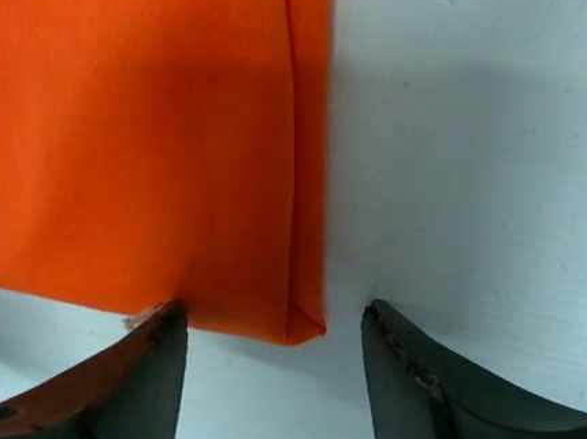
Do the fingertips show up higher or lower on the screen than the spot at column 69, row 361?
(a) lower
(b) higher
b
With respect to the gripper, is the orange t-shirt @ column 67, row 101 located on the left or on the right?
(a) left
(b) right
a
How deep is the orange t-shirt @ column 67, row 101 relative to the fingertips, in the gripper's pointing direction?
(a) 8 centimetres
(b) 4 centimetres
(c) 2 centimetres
b
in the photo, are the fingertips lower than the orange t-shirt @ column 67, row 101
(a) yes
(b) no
a
